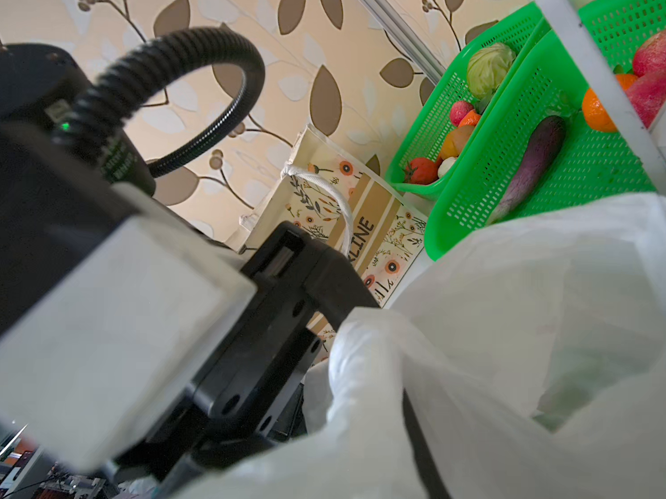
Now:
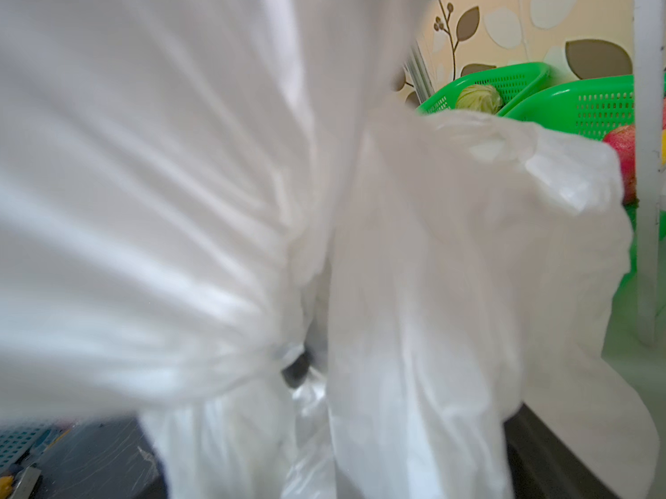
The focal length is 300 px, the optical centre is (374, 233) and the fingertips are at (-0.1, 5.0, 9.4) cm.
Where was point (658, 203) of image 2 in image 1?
[660, 155]
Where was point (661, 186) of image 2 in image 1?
[656, 139]
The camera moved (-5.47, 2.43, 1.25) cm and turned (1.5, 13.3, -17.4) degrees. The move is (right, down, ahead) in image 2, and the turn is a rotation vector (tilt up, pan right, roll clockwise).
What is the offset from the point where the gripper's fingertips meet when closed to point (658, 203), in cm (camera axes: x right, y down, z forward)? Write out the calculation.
Match in image 1: (660, 155)
Lens distortion: small
With the camera's turn undone = (660, 155) rotated by (-1.5, -13.3, 17.4) degrees = (556, 240)
Shift in x = 556 − 658 = -102 px
Pixels from centre = 556 − 374 = 182 px
Depth = (focal length × move right − pixels from centre × move ahead) / shift = (300 × (-5.47) − 182 × 1.25) / (-102) = (-1641 − 227.5) / (-102) = -1868.5 / (-102) = 18.3 cm
Right of the camera = (x − centre x) × depth / focal length = (658 − 374) × 18.3 / 300 = 17.3 cm
Down from the camera = (y − centre y) × depth / focal length = (203 − 233) × 18.3 / 300 = -1.8 cm
Offset = (right, down, depth) − fingertips = (17.3, -1.8, 18.3) − (-0.1, 5.0, 9.4) = (17.4, -6.8, 8.9) cm
Between the fingers? no
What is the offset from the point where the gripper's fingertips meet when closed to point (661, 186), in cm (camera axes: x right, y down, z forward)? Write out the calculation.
Match in image 1: (656, 139)
Lens distortion: small
With the camera's turn undone = (656, 139) rotated by (-1.5, -13.3, 17.4) degrees = (557, 226)
Shift in x = 557 − 661 = -104 px
Pixels from centre = 557 − 374 = 183 px
Depth = (focal length × move right − pixels from centre × move ahead) / shift = (300 × (-5.47) − 183 × 1.25) / (-104) = (-1641 − 228.75) / (-104) = -1869.75 / (-104) = 18.0 cm
Right of the camera ≈ 17.2 cm
Down from the camera ≈ -2.6 cm
Offset = (right, down, depth) − fingertips = (17.2, -2.6, 18.0) − (-0.1, 5.0, 9.4) = (17.3, -7.6, 8.6) cm
Between the fingers? no
